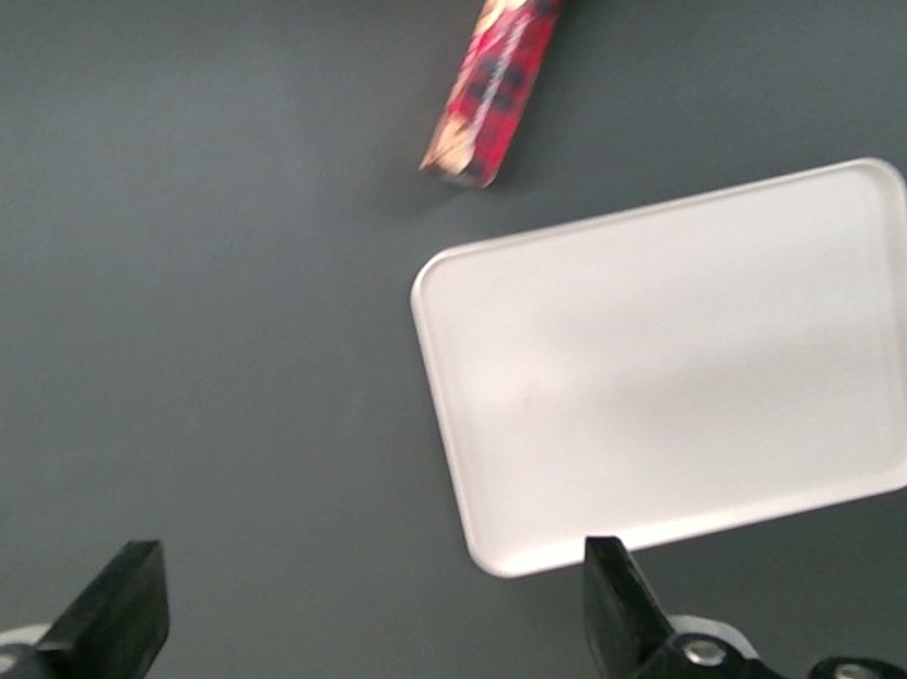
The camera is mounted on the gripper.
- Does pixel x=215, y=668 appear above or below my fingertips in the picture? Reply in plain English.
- Pixel x=215, y=668 appears below the fingertips in the picture.
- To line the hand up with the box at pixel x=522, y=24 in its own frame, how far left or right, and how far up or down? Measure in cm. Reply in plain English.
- To center the box at pixel x=522, y=24 on the tool axis, the gripper moves 7.5 cm right and 17.8 cm up.
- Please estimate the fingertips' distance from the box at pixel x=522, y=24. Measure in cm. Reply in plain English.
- Roughly 35.8 cm.
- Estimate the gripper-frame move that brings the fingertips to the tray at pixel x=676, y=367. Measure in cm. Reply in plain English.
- It's 21.1 cm right, 5.6 cm down and 38.6 cm forward.
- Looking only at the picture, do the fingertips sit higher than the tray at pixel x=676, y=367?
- No.
